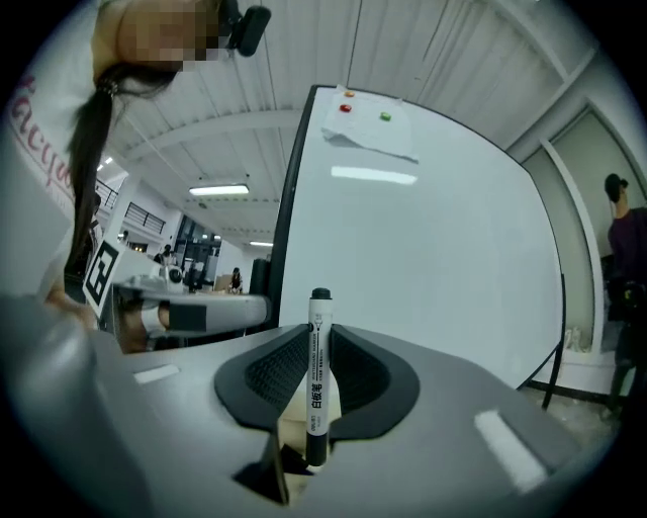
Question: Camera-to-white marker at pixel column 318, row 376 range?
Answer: Maybe 3.8 in.

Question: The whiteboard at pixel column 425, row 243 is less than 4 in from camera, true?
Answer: Nope.

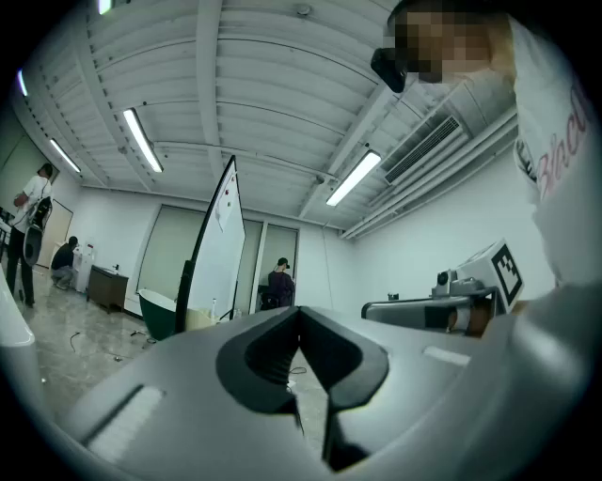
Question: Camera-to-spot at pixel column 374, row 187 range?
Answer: Maybe 90.2 in.

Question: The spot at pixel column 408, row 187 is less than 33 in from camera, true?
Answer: Nope.

